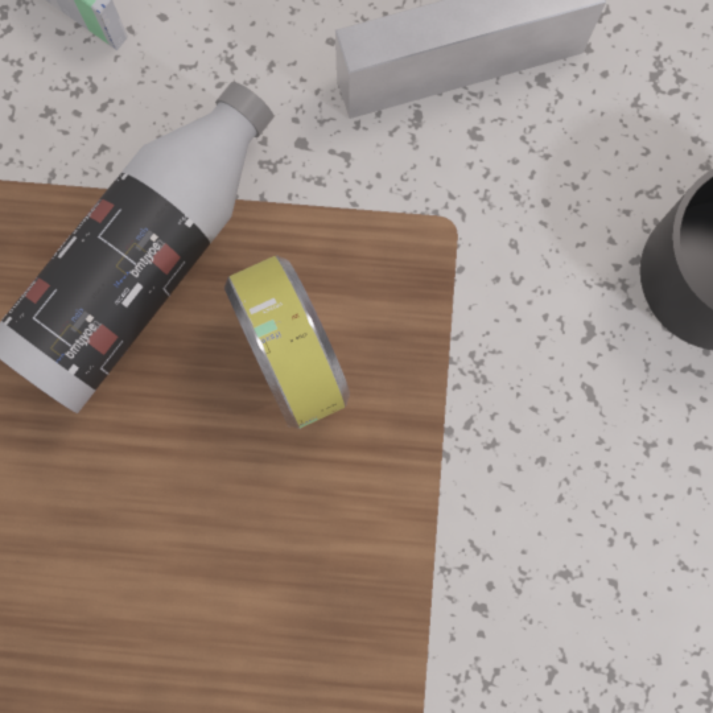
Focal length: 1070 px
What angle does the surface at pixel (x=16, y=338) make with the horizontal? ~18°
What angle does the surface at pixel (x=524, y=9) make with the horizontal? ~0°
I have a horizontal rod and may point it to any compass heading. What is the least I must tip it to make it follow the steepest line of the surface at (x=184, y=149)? ~25°
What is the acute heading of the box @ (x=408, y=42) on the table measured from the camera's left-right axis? ~17°
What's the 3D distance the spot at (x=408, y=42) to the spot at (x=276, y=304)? ~0.162 m
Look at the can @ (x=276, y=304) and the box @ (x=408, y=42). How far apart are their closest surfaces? ~0.102 m
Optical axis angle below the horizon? ~79°
